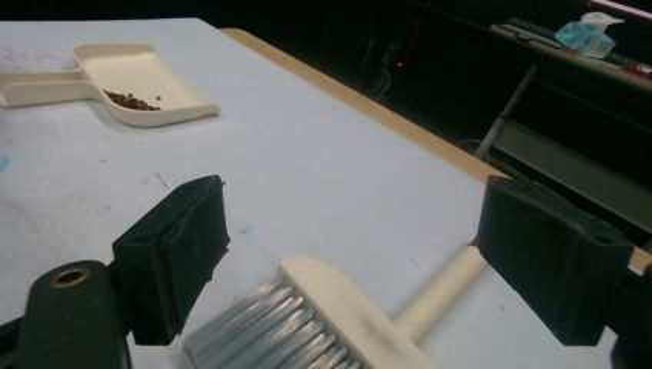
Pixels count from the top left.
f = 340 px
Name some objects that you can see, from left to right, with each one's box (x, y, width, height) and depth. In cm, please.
- cream dustpan: [0, 43, 220, 83], 41.8 cm
- blue tissue pack: [555, 22, 60, 36], 100.9 cm

